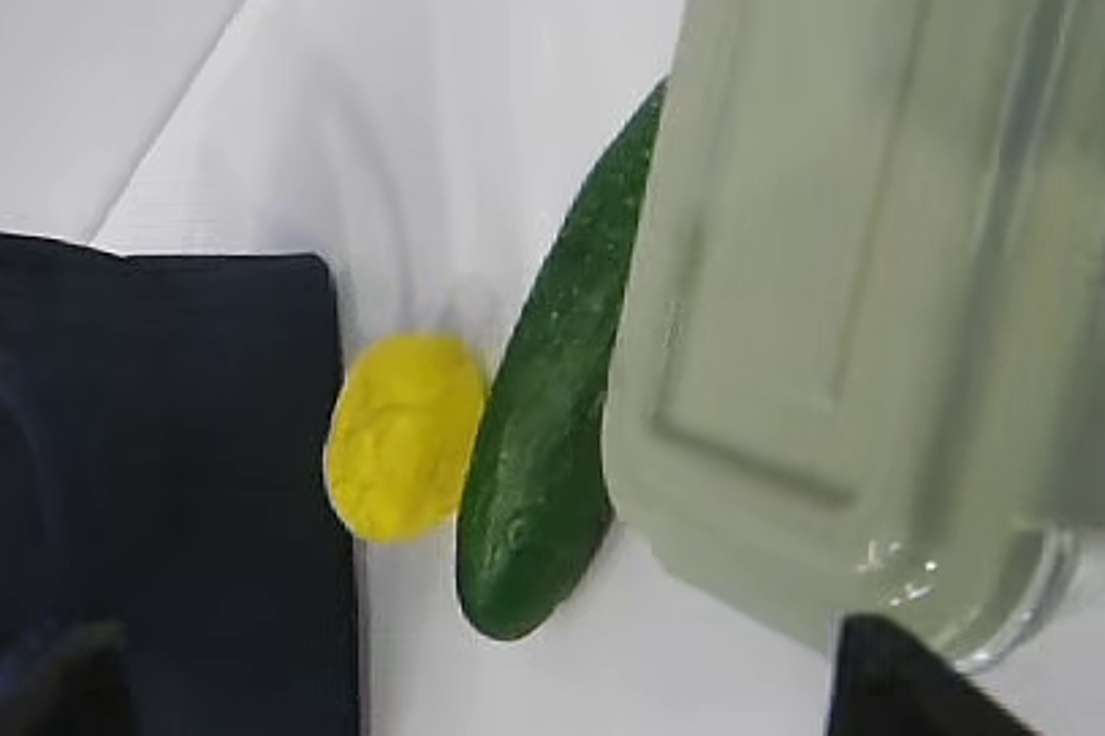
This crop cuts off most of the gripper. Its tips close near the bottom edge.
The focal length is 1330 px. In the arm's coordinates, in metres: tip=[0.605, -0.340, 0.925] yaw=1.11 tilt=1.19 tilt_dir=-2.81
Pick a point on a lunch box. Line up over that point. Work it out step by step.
Lunch box: at (913, 207)
Spot straight below the gripper: right of the image
Gap right in the image: about -0.015 m
Gap up in the image: about 0.075 m
Image right, in the arm's axes = (cos(yaw), sin(yaw)) = (cos(1.11), sin(1.11)) = (0.445, 0.896)
Image up, in the arm's axes = (-sin(yaw), cos(yaw)) = (-0.896, 0.445)
Move = gap right * image right + gap up * image up = -0.015 * (0.445, 0.896) + 0.075 * (-0.896, 0.445) = (-0.074, 0.020) m
New position = tip + move = (0.605, -0.340) + (-0.074, 0.020) = (0.531, -0.320) m
Distance to move = sqrt((-0.074)^2 + 0.020^2) = 0.077 m
Lined up to begin with (within 0.02 m)? 0.077 >= 0.02, so no
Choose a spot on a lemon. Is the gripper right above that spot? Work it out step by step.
Lemon: at (403, 438)
Spot straight below the gripper: right of the image
Gap right in the image: about -0.235 m
Gap up in the image: about 0.099 m
Image right, in the arm's axes = (cos(yaw), sin(yaw)) = (cos(1.11), sin(1.11)) = (0.445, 0.896)
Image up, in the arm's axes = (-sin(yaw), cos(yaw)) = (-0.896, 0.445)
Move = gap right * image right + gap up * image up = -0.235 * (0.445, 0.896) + 0.099 * (-0.896, 0.445) = (-0.193, -0.167) m
New position = tip + move = (0.605, -0.340) + (-0.193, -0.167) = (0.412, -0.507) m
Distance to move = sqrt((-0.193)^2 + (-0.167)^2) = 0.255 m
Lined up (within 0.02 m)? 0.255 >= 0.02, so no
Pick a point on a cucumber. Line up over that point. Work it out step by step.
Cucumber: at (547, 408)
Spot straight below the gripper: right of the image
Gap right in the image: about -0.149 m
Gap up in the image: about 0.085 m
Image right, in the arm's axes = (cos(yaw), sin(yaw)) = (cos(1.11), sin(1.11)) = (0.445, 0.896)
Image up, in the arm's axes = (-sin(yaw), cos(yaw)) = (-0.896, 0.445)
Move = gap right * image right + gap up * image up = -0.149 * (0.445, 0.896) + 0.085 * (-0.896, 0.445) = (-0.142, -0.096) m
New position = tip + move = (0.605, -0.340) + (-0.142, -0.096) = (0.463, -0.436) m
Distance to move = sqrt((-0.142)^2 + (-0.096)^2) = 0.171 m
Lined up to begin with (within 0.02 m)? 0.171 >= 0.02, so no
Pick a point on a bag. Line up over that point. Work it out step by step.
Bag: at (42, 536)
Spot straight below the gripper: right of the image
Gap right in the image: about -0.290 m
Gap up in the image: about 0.070 m
Image right, in the arm's axes = (cos(yaw), sin(yaw)) = (cos(1.11), sin(1.11)) = (0.445, 0.896)
Image up, in the arm's axes = (-sin(yaw), cos(yaw)) = (-0.896, 0.445)
Move = gap right * image right + gap up * image up = -0.290 * (0.445, 0.896) + 0.070 * (-0.896, 0.445) = (-0.192, -0.229) m
New position = tip + move = (0.605, -0.340) + (-0.192, -0.229) = (0.413, -0.569) m
Distance to move = sqrt((-0.192)^2 + (-0.229)^2) = 0.299 m
Lined up to begin with (within 0.02 m)? 0.299 >= 0.02, so no
